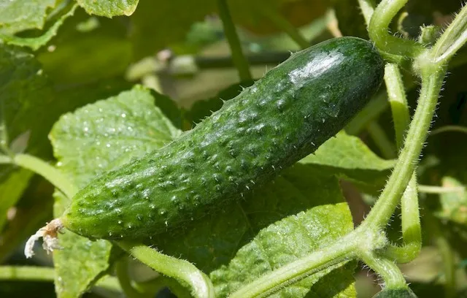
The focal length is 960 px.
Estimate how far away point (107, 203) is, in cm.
36.1
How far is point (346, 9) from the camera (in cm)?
46.1
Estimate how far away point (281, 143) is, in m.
0.359
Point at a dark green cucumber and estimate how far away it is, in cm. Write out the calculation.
Position in the image: (233, 144)
Endpoints: (82, 234), (380, 57)
Span in pixels = √((380 − 82)² + (234 − 57)²) = 347 px
True span ≈ 13.0 cm
Depth = focal length × true span / span in pixels = 960 × 13.0 / 347 = 36.0 cm
